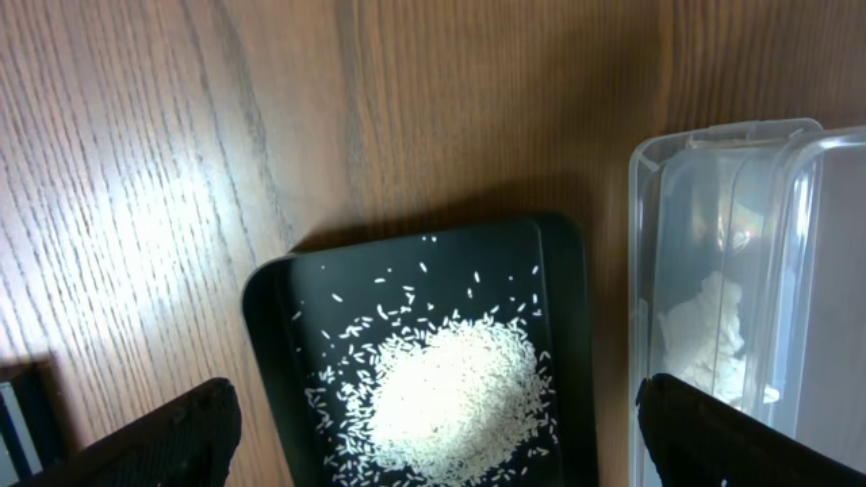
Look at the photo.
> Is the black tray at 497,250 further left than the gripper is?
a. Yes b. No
b.
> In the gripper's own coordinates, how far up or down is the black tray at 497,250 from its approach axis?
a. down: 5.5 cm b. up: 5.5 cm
a.
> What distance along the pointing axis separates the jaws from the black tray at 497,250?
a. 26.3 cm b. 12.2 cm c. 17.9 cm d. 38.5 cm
c.
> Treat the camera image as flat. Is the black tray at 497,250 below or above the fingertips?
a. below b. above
b.
